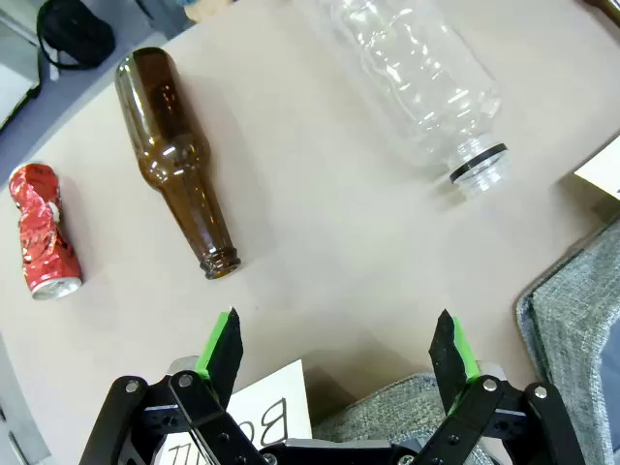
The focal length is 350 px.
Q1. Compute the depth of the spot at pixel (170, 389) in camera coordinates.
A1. 90 millimetres.

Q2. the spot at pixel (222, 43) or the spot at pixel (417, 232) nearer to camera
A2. The spot at pixel (417, 232).

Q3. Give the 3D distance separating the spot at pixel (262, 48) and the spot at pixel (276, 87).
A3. 48 millimetres.

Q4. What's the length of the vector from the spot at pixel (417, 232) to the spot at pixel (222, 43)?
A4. 245 millimetres.

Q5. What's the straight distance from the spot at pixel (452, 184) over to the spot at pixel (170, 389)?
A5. 222 millimetres.

